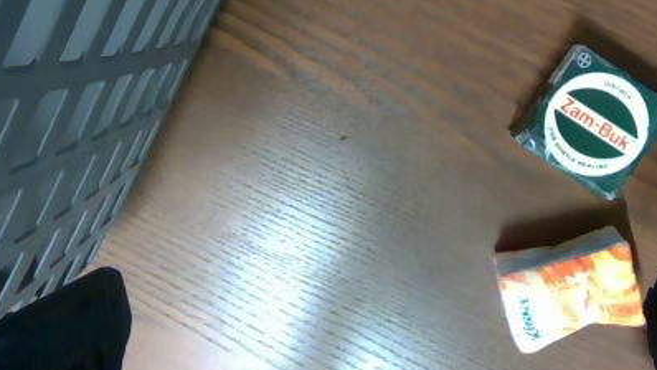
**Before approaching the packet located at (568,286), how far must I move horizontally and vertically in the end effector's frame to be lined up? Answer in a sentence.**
The gripper should go 10.1 cm to the right and 13.9 cm down.

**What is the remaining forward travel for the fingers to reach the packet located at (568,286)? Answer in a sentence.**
Along the gripper's pointing direction, the packet located at (568,286) lies ahead of the fingertips by 14.7 cm.

